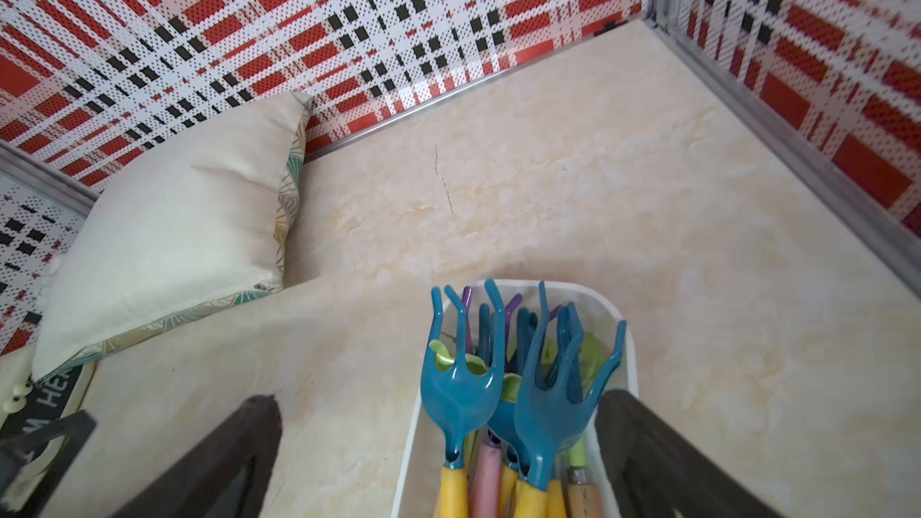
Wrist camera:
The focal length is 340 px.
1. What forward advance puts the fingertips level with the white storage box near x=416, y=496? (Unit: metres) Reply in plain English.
About 0.090 m, forward only.
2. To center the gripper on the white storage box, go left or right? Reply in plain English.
Should be left.
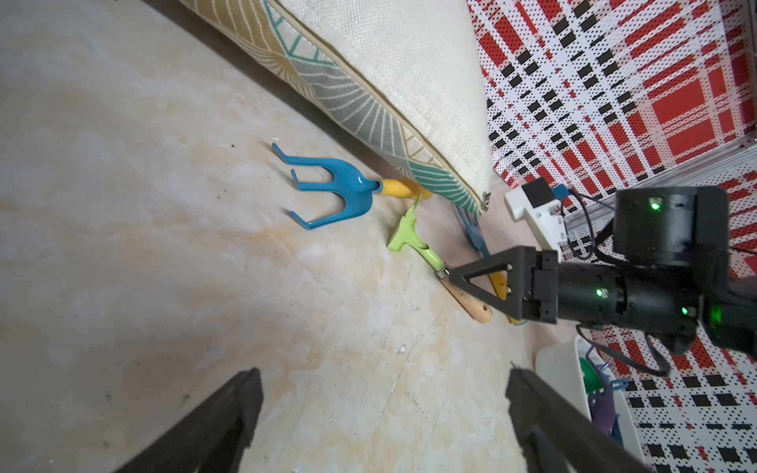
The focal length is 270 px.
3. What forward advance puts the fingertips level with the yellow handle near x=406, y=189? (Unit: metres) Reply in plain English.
About 0.253 m, forward only.
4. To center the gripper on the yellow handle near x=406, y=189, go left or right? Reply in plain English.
Should be right.
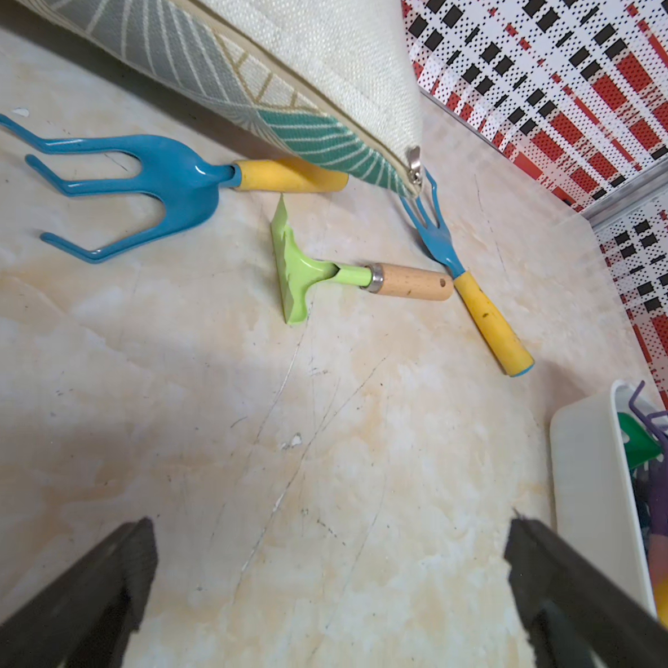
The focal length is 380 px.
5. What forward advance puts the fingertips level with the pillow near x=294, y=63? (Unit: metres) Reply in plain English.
About 0.144 m, forward only.
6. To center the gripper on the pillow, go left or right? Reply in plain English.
Should be left.
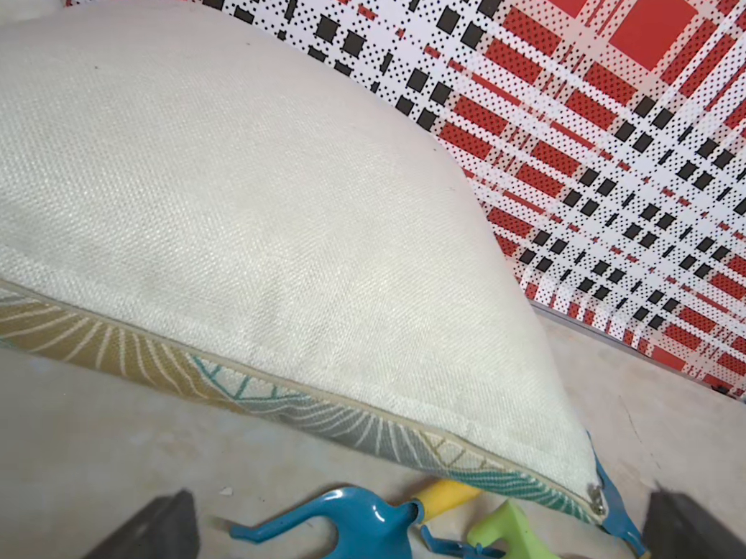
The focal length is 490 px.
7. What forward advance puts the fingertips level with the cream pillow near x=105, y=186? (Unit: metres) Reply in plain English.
About 0.128 m, forward only.
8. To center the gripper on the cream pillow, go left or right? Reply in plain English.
Should be left.
